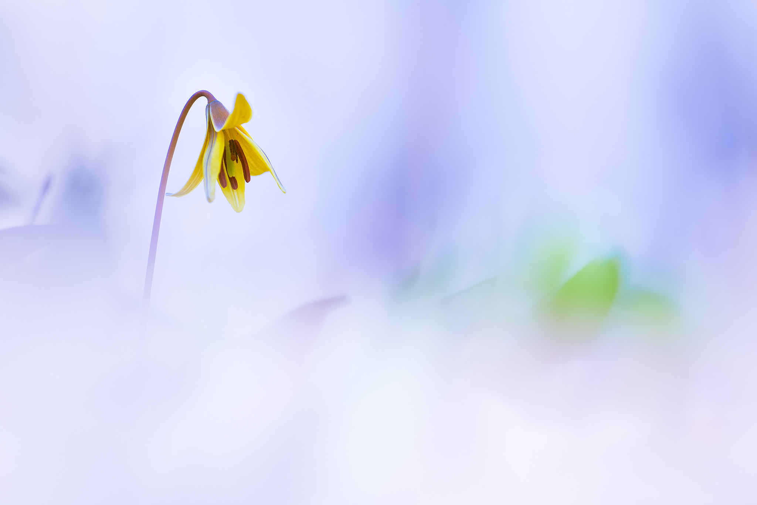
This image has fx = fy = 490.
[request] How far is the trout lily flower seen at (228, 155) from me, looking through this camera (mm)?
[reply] 168 millimeters
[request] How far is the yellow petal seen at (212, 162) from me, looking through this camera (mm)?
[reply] 156 millimeters
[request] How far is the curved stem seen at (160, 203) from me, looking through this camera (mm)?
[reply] 165 millimeters
